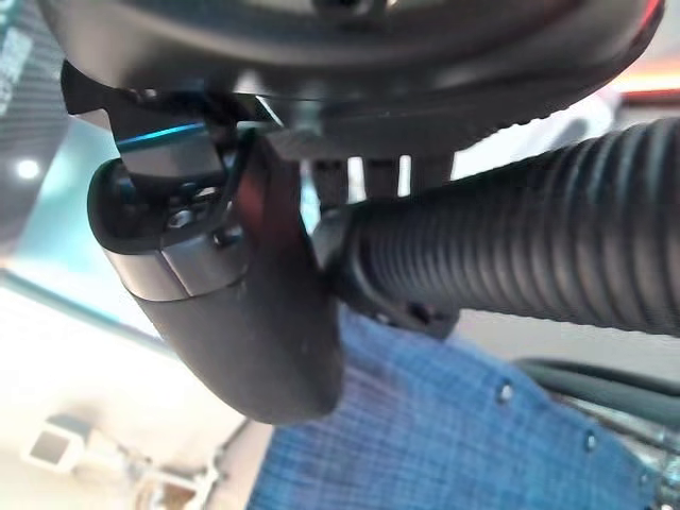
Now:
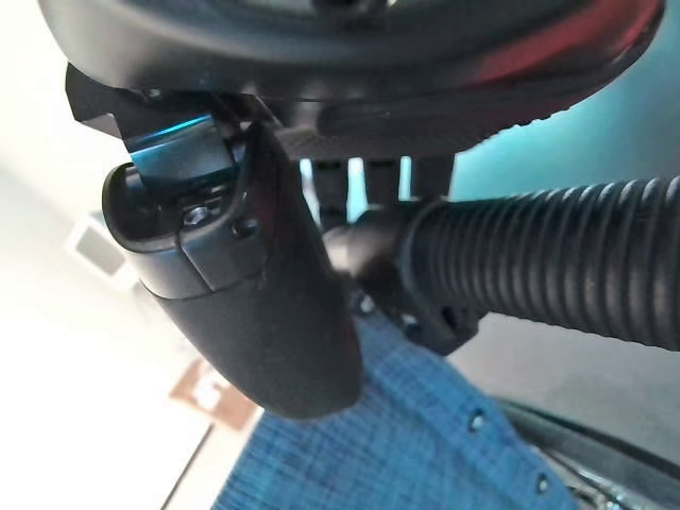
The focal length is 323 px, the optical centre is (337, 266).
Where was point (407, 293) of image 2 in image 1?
moved
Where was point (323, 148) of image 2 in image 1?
on the gripper
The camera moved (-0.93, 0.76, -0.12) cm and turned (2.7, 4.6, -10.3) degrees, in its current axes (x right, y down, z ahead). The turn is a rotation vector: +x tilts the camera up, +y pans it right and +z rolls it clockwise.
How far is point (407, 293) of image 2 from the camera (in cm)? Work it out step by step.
In image 1: it moved, so can't triangulate
Estimated depth ~ 9.7 cm
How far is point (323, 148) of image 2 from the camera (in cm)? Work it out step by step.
In image 1: it moves with the camera, so can't triangulate
Estimated depth ~ 7.0 cm
